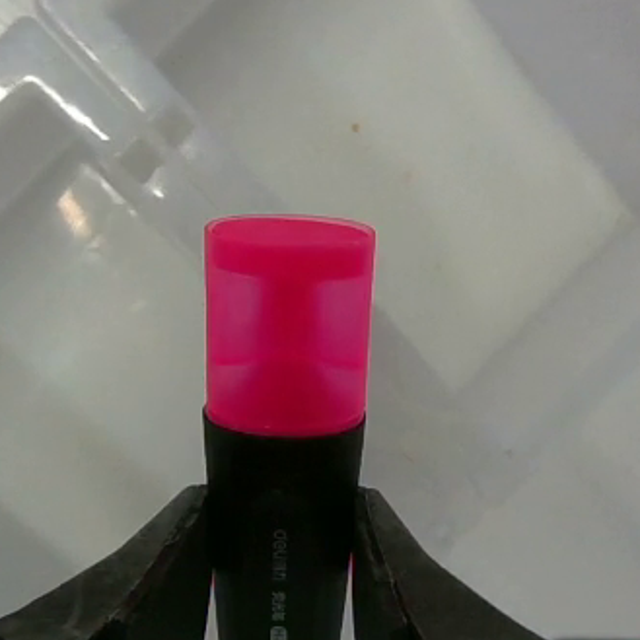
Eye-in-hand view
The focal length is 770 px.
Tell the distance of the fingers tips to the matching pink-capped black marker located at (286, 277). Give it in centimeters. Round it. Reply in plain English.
The straight-line distance between the gripper tips and the matching pink-capped black marker located at (286, 277) is 5 centimetres.
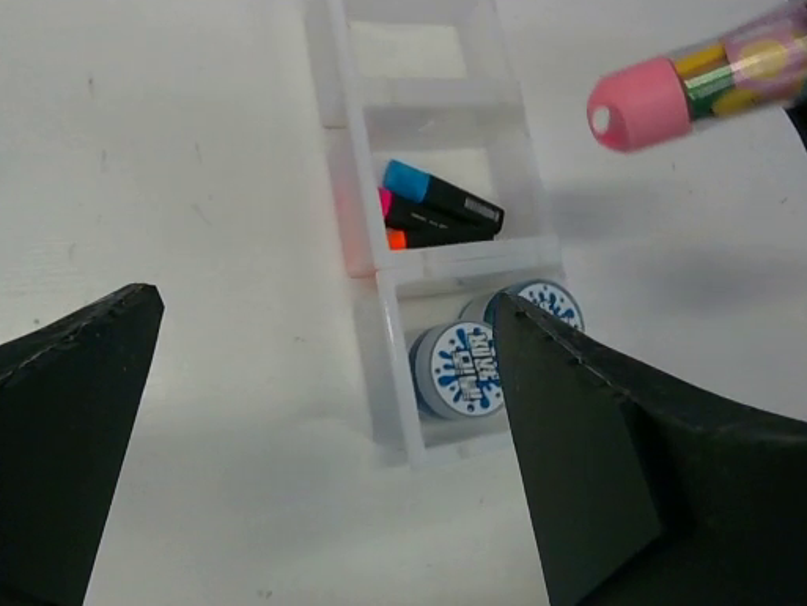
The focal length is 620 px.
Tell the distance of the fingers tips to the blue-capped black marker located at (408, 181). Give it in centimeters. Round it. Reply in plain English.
The straight-line distance between the gripper tips and the blue-capped black marker located at (408, 181) is 34 centimetres.
